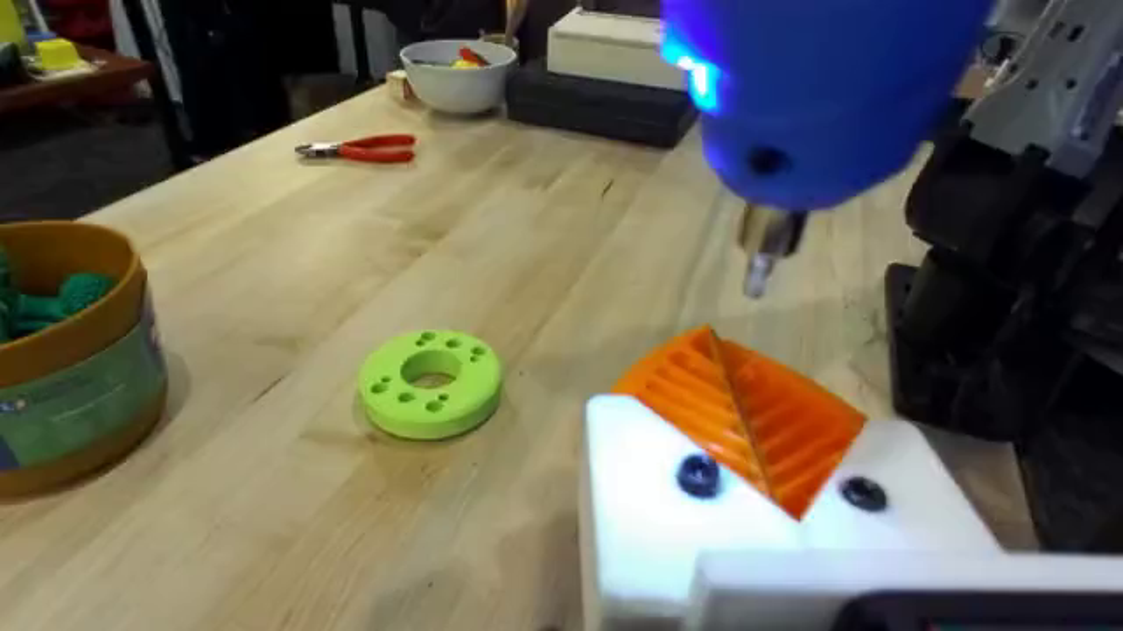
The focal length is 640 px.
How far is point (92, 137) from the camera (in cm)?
310.3
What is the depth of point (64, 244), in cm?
38.4
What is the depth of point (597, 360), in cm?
45.0
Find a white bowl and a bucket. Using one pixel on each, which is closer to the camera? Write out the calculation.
White bowl: at (455, 74), depth ~ 79.3 cm
Bucket: at (72, 379), depth ~ 31.3 cm
Compare the depths: 31.3 < 79.3
Answer: bucket
